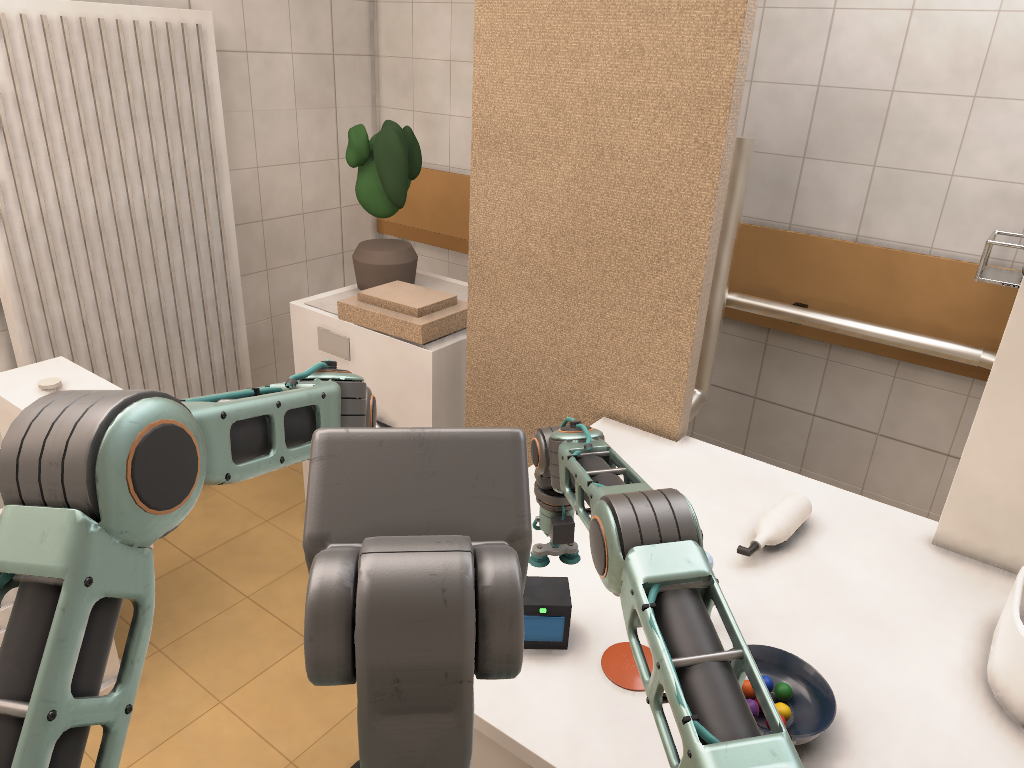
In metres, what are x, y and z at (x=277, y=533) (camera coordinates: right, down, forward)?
(-0.859, 0.547, 2.712)

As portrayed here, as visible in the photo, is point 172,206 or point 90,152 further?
point 172,206

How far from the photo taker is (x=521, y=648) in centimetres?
24.2

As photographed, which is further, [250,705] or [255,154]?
[255,154]

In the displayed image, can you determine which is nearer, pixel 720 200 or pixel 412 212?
pixel 720 200

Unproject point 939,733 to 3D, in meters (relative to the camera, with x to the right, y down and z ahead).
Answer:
(0.617, 0.504, 1.069)

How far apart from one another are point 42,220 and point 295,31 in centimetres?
117.4

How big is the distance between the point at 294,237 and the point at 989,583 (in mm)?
2613

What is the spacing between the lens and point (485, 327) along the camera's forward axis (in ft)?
6.874

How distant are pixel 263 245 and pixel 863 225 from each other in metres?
2.148

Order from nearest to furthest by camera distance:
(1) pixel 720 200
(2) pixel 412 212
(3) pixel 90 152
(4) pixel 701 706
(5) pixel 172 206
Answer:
1. (4) pixel 701 706
2. (1) pixel 720 200
3. (3) pixel 90 152
4. (5) pixel 172 206
5. (2) pixel 412 212

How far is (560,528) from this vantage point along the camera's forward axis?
3.441ft

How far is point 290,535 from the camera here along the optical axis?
2705 millimetres

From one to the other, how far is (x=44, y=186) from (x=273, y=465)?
2.050m

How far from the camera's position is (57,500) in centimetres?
43.7

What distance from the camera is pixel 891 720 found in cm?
108.6

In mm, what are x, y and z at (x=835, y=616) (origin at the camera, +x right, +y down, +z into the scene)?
(561, 403, 1284)

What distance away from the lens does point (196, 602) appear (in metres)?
2.365

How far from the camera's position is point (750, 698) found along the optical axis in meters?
1.097

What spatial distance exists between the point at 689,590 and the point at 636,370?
3.995ft

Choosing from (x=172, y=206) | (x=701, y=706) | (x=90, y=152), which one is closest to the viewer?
(x=701, y=706)

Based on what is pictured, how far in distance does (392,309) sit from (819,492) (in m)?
1.291

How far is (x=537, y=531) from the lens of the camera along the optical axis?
4.818 ft
